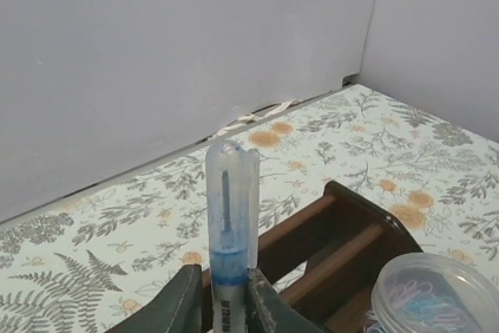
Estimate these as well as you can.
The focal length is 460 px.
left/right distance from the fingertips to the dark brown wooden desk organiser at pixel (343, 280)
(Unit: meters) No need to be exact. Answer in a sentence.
The lateral offset of the dark brown wooden desk organiser at pixel (343, 280) from the gripper fingertips is 0.07 m right.
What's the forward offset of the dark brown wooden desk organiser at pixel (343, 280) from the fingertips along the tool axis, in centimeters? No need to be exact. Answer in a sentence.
In the pointing direction, the distance still to close between the jaws and the dark brown wooden desk organiser at pixel (343, 280) is 5 cm.
